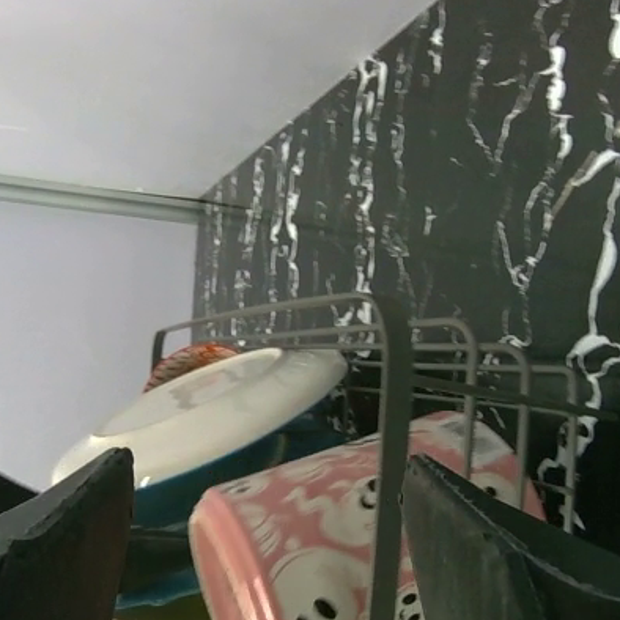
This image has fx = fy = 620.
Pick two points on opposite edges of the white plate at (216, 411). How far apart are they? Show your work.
Actual size ≈ 19.0 cm
Opposite edges: (54, 478), (342, 356)
Apparent size = √((342 − 54)² + (478 − 356)²) = 313 px
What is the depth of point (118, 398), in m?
0.915
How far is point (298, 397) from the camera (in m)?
0.337
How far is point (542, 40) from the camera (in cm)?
28.4
